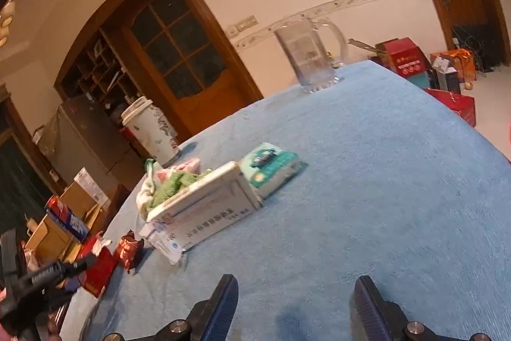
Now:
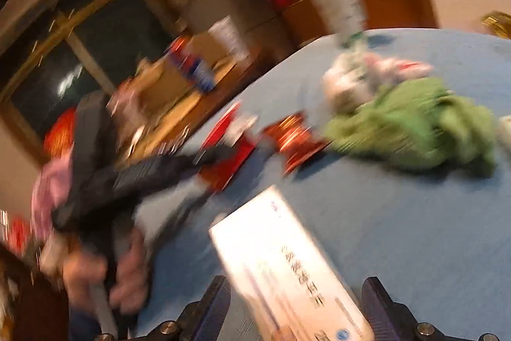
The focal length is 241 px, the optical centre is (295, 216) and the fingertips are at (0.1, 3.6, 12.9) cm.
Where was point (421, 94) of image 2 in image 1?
[167, 188]
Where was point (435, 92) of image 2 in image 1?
[173, 183]
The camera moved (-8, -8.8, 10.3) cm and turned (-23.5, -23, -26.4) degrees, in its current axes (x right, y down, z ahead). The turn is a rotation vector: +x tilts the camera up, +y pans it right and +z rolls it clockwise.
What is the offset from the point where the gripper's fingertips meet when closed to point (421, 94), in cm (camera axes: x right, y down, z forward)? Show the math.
Match in image 1: (167, 188)
Lens distortion: too large to triangulate
Depth ≈ 12.6 cm
Right of the camera ≈ 8.2 cm
Down from the camera ≈ -7.9 cm
From the fingertips = (right, down, depth) − fingertips = (8.2, -7.9, 12.6) − (0.1, 3.6, 12.9) = (8.1, -11.5, -0.3) cm
Between the fingers? no
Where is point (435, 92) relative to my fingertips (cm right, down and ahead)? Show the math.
Match in image 1: (173, 183)
Lens distortion: too large to triangulate
Depth ≈ 12.1 cm
Right of the camera ≈ 9.0 cm
Down from the camera ≈ -8.0 cm
From the fingertips = (right, down, depth) − fingertips = (9.0, -8.0, 12.1) − (0.1, 3.6, 12.9) = (8.9, -11.6, -0.8) cm
Between the fingers? no
